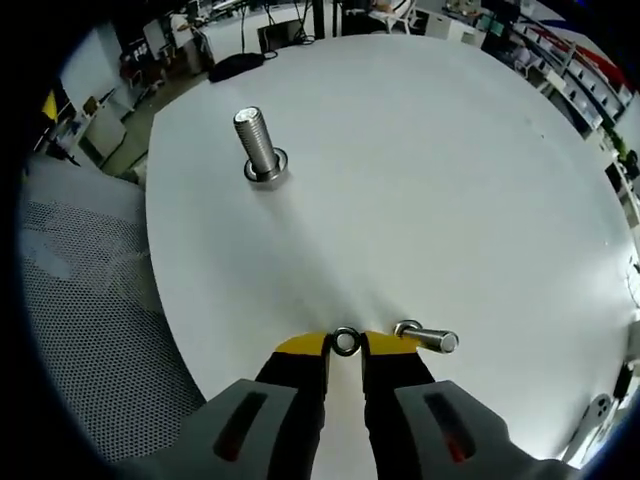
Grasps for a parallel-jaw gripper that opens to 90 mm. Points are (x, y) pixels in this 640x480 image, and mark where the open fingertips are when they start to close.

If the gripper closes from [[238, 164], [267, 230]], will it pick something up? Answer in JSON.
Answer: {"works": false, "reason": "finger_hits_object"}

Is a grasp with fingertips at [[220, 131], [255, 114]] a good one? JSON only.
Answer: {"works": false, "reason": "misses"}

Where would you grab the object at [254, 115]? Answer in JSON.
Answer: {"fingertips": [[232, 159], [285, 135]]}

